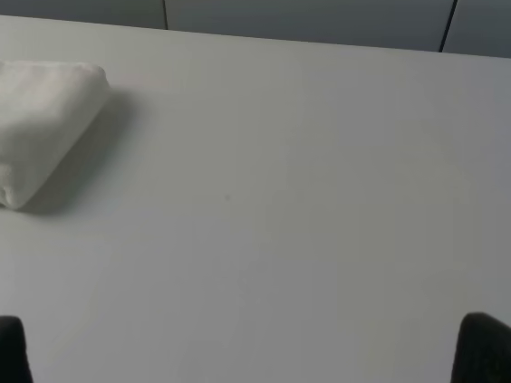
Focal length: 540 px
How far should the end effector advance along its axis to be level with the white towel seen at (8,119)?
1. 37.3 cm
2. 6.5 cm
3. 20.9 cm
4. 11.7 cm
1. 37.3 cm

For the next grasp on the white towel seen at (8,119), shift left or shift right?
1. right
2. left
2. left

